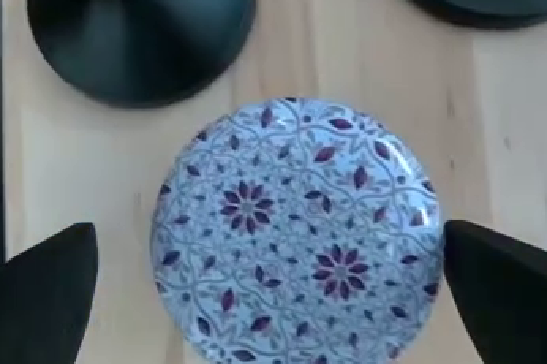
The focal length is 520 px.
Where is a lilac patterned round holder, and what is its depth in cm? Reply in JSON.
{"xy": [294, 244], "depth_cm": 10.4}
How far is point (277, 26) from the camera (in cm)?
15.1
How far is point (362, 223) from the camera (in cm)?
10.3
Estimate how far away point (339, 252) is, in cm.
10.3
